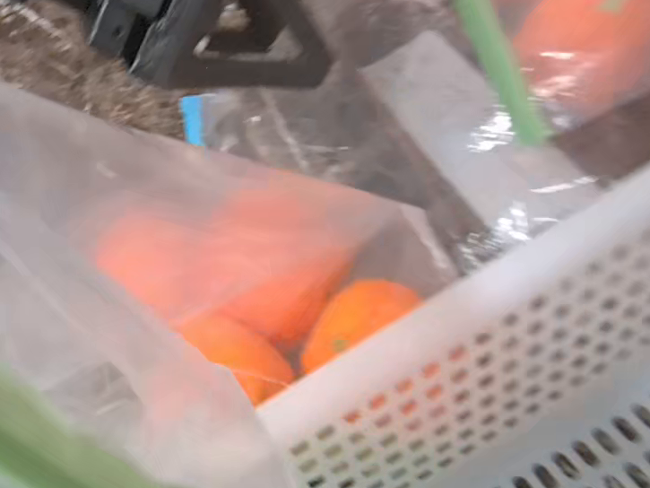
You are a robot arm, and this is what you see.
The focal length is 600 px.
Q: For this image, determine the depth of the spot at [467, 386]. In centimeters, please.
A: Approximately 26.2cm.
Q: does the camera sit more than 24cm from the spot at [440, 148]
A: Yep.
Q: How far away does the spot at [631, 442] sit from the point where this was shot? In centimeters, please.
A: Approximately 30.8cm.
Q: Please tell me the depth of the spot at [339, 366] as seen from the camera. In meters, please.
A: Approximately 0.221m.
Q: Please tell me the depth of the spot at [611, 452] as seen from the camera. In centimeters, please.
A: Approximately 30.7cm.
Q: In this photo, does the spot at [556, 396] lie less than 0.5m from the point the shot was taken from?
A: Yep.
